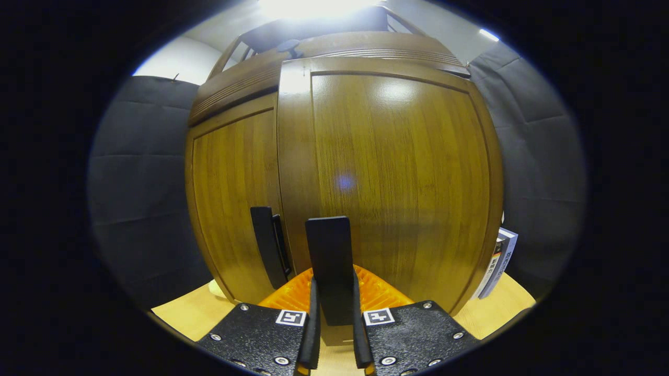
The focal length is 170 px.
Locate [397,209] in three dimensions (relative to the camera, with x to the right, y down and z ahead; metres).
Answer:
(0.070, 0.023, 0.179)

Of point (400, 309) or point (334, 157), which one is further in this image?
point (334, 157)

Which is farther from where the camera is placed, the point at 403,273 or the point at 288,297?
the point at 403,273

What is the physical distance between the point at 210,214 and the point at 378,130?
1.054ft

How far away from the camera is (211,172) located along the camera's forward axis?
241 millimetres

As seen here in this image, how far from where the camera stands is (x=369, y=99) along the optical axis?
165mm

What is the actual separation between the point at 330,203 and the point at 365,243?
0.07 m

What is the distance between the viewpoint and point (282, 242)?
20.7 cm

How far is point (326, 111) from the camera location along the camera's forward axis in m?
0.16

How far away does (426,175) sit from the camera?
16.8 cm

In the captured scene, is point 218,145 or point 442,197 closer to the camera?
point 442,197

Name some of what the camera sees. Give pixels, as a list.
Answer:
- shoe cabinet (366,49)

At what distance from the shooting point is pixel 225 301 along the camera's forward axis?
34.4cm

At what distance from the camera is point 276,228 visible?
0.646ft

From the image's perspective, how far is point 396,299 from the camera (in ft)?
0.26

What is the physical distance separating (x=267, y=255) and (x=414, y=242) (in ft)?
0.61

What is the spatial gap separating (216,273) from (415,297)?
1.383 ft

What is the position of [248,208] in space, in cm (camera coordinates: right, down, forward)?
(-13.5, 2.9, 23.1)
